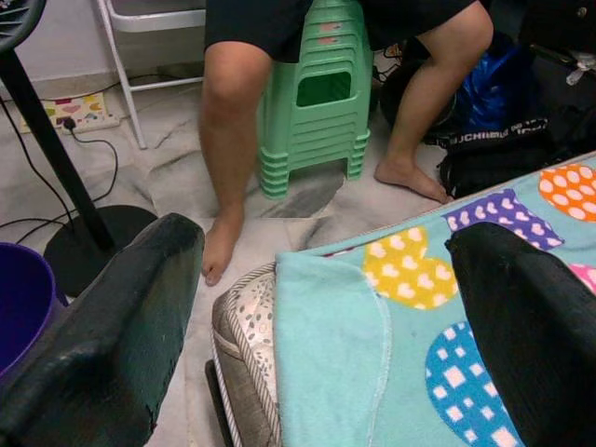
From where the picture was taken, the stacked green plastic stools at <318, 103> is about 0.972 metres away.
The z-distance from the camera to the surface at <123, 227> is 1.021 metres.
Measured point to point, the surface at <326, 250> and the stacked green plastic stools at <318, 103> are 0.600 metres apart.
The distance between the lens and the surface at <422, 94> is 0.922 metres.
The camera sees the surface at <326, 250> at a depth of 0.473 metres.
